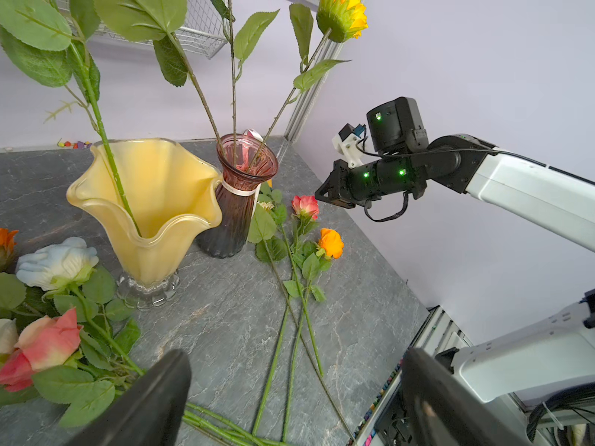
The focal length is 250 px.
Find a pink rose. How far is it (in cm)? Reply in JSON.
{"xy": [49, 339], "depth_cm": 28.1}
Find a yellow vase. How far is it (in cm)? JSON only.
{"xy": [170, 181], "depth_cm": 33.1}
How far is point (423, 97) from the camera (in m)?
0.616
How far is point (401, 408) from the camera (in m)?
0.469
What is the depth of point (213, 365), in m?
0.389
